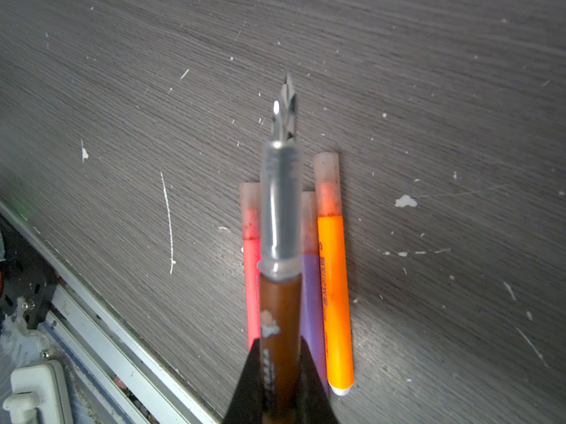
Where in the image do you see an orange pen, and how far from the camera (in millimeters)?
(333, 293), 140 millimeters

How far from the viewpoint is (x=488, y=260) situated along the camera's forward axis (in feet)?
0.415

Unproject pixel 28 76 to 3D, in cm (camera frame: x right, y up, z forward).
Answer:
(-27.7, 13.9, 25.5)

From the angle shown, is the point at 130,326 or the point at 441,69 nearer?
the point at 441,69

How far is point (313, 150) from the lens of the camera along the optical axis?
156 mm

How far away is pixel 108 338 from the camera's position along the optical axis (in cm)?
21.4

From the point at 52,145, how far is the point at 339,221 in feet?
0.975

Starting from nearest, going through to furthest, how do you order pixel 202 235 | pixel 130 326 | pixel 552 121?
pixel 552 121
pixel 202 235
pixel 130 326

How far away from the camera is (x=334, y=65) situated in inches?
5.98

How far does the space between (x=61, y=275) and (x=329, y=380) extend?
0.271 metres

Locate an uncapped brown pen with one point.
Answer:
(281, 300)

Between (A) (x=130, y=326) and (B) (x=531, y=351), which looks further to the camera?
(A) (x=130, y=326)

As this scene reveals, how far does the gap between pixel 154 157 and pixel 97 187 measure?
0.072 metres

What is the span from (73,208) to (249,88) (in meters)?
0.208

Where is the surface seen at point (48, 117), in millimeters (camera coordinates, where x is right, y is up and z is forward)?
(-243, 92, 244)

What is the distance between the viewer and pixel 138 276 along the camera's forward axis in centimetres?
20.4

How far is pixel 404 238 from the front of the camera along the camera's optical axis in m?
0.139

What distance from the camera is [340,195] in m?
0.143

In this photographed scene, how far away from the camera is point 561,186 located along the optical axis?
11.8cm
